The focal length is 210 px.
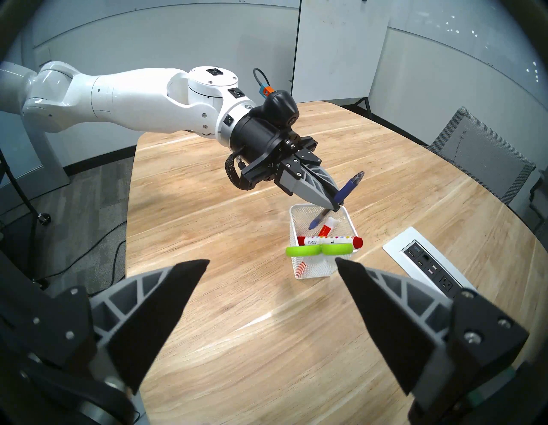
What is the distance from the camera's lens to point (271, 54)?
1.841 m

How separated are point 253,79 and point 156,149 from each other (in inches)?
67.39

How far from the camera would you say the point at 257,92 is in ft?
6.699

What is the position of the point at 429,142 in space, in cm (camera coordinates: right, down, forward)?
(177.4, -78.4, 213.8)

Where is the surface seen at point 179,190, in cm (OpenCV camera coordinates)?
(-23.5, -5.5, 50.7)

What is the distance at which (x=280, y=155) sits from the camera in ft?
0.879

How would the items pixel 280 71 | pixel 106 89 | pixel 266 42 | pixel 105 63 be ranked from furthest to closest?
pixel 280 71, pixel 266 42, pixel 105 63, pixel 106 89

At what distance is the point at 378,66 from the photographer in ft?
7.480

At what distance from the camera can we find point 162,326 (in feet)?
0.254

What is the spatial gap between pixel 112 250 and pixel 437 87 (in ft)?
10.507

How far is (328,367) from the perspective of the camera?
28.0 cm

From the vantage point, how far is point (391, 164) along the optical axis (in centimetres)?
66.5

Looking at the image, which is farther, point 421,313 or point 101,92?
point 101,92

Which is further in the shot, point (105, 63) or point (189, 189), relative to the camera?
point (105, 63)

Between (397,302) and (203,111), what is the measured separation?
0.312m

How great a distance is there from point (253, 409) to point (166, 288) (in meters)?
0.279

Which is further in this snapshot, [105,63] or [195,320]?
[105,63]

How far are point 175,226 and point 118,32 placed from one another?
1.781 m

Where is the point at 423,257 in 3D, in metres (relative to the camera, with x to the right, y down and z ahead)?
(0.323, 0.099, 0.419)

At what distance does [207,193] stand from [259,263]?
22.9cm

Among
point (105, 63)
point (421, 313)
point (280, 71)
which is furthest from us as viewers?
point (280, 71)

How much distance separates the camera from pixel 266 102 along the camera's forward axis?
0.238m

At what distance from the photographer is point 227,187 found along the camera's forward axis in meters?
0.528
